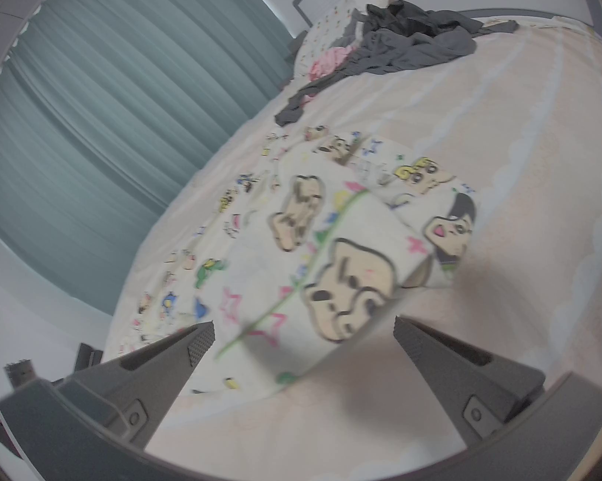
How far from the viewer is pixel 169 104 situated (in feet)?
3.27

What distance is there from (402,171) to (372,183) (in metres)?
0.03

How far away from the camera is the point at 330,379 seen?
0.09 meters

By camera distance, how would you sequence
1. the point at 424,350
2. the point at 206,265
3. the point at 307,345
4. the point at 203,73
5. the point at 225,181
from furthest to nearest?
the point at 203,73 > the point at 225,181 > the point at 206,265 > the point at 307,345 > the point at 424,350

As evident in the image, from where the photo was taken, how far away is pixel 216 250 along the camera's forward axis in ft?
0.84

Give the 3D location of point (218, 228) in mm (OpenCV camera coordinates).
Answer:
(-125, -18, 277)

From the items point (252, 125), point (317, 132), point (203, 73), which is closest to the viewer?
point (317, 132)

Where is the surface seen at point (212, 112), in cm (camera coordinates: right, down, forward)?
(-66.1, -94.2, 115.7)

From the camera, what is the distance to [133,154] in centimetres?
105.2

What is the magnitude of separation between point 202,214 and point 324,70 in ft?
1.69

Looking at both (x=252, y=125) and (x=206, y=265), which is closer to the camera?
(x=206, y=265)

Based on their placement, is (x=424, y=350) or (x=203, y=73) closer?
(x=424, y=350)

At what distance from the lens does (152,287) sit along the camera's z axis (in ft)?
1.08

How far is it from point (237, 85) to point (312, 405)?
168.9 centimetres

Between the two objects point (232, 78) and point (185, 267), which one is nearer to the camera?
point (185, 267)

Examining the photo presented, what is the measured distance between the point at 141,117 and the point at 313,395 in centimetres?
171.9

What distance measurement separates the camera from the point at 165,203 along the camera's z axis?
4.400 ft

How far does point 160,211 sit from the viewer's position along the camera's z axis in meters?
1.35

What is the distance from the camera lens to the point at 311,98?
17.90 inches

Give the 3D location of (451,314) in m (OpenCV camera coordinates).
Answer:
(0.071, 0.036, 0.074)

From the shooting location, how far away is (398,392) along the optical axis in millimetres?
69

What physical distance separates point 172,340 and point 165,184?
1.65m

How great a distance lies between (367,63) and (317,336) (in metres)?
0.53
